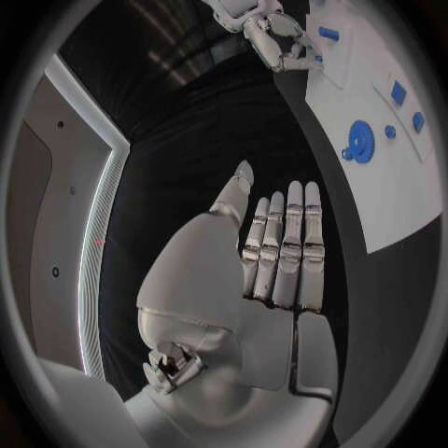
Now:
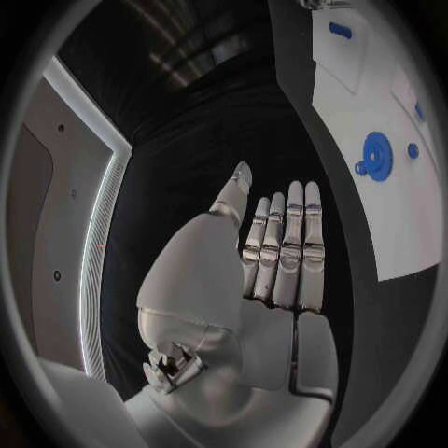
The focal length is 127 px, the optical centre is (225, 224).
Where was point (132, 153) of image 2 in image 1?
[130, 150]
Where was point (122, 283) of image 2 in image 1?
[121, 280]
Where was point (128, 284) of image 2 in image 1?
[127, 280]
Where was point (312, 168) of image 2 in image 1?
[308, 166]
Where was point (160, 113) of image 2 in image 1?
[158, 111]
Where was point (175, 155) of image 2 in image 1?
[173, 152]
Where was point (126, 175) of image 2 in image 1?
[124, 173]
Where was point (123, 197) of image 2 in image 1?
[122, 195]
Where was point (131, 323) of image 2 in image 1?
[130, 319]
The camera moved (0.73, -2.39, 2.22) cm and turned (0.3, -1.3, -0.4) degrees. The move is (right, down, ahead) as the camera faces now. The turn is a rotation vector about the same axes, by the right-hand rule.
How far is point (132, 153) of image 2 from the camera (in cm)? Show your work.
In image 1: (130, 150)
Lens distortion: too large to triangulate
Depth by eye ≈ 139.4 cm
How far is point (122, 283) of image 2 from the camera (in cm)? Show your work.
In image 1: (121, 280)
Lens distortion: too large to triangulate
Depth by eye ≈ 87.8 cm
